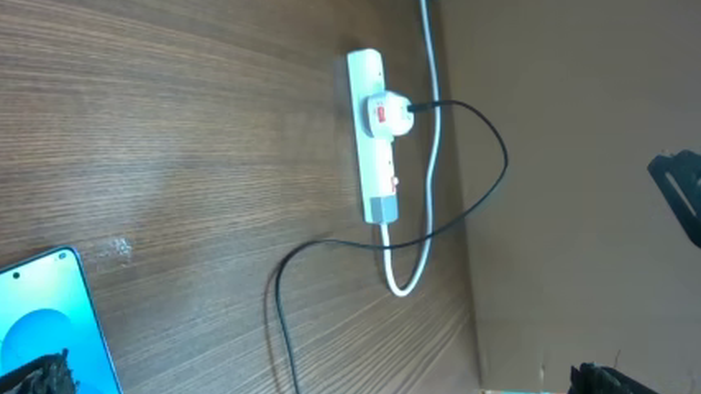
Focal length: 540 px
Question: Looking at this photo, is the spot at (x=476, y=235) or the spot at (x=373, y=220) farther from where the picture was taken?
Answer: the spot at (x=476, y=235)

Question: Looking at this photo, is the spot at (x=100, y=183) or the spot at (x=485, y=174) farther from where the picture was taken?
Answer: the spot at (x=485, y=174)

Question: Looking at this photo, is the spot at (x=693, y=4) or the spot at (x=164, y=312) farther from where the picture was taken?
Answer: the spot at (x=693, y=4)

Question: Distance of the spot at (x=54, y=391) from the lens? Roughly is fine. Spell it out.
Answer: nine centimetres

